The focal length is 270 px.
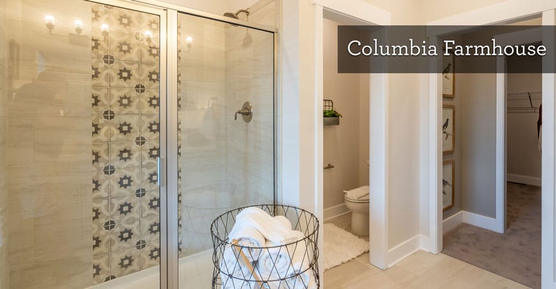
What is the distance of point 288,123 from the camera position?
1745 mm

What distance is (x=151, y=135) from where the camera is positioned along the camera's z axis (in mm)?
1682

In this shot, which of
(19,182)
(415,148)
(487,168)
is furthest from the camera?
(487,168)

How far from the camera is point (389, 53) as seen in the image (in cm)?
218

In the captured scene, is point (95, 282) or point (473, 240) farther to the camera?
point (473, 240)

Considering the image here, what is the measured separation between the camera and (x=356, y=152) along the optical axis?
11.9 ft

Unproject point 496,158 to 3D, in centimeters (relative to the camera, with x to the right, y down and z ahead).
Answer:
(225, 14, 281)

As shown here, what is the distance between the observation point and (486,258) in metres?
2.31

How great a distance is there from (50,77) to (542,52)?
3.13 metres

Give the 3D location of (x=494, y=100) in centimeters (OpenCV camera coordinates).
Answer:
(226, -46, 285)

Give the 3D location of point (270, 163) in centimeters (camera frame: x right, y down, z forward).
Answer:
(-5, 13, 187)

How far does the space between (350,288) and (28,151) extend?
2.20 metres

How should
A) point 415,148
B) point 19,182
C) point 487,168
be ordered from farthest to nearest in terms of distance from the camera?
1. point 487,168
2. point 415,148
3. point 19,182

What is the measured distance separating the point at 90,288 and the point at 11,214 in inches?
26.2

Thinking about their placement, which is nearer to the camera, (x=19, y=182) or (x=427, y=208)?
(x=19, y=182)

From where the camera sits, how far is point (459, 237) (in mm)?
2752

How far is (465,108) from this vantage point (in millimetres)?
3102

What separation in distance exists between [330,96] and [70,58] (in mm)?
2514

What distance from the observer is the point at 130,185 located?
1.85m

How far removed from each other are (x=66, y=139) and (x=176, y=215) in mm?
830

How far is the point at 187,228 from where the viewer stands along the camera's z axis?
1.71m

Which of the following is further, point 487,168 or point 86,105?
point 487,168

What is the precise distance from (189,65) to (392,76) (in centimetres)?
156
